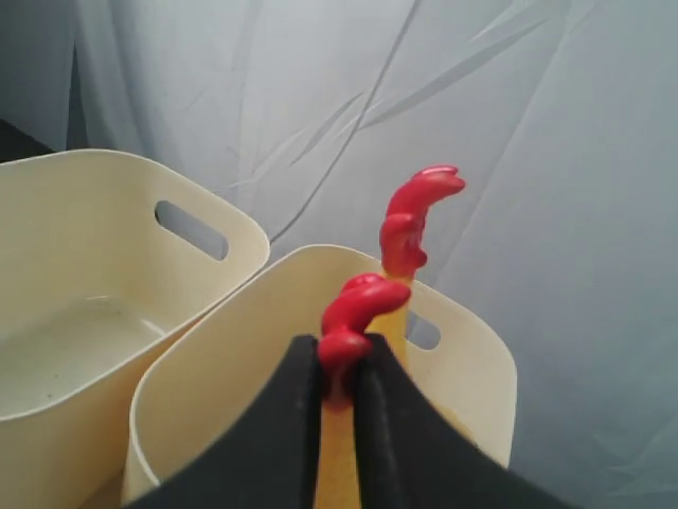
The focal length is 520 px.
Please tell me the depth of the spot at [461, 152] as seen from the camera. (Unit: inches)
It's 19.6 inches away.
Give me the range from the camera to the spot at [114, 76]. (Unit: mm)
It's 784 millimeters away.
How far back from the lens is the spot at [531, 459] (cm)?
Approximately 57.3 centimeters.
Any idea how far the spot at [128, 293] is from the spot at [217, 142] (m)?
That's roughly 0.239 meters.
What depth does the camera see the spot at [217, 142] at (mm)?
That's 640 millimeters.
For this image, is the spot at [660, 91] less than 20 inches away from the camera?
Yes.
